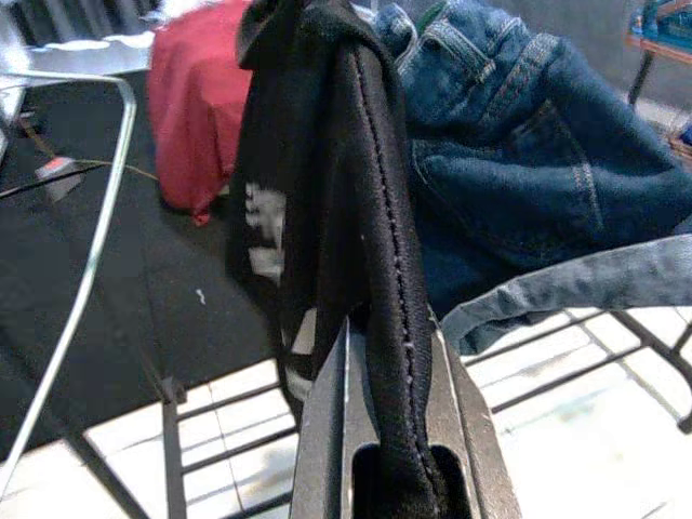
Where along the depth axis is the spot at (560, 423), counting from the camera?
892 mm or so.
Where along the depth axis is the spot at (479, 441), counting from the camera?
68 mm or so.
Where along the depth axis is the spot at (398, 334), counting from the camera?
74 mm or so.
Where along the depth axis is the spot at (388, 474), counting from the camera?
67 mm or so.
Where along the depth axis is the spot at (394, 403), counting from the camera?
70 mm or so.
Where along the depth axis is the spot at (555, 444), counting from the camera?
857 mm or so.
